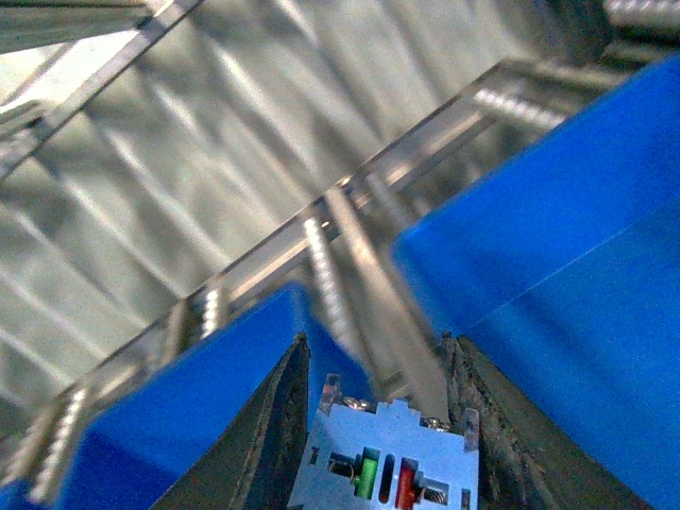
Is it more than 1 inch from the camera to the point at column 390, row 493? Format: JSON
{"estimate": true}
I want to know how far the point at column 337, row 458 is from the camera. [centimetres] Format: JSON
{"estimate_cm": 7.8}
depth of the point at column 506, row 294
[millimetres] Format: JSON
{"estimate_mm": 491}
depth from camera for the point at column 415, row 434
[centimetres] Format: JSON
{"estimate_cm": 8.0}
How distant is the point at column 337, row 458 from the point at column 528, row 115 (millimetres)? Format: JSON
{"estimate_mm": 794}
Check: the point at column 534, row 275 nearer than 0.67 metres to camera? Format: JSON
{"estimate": true}
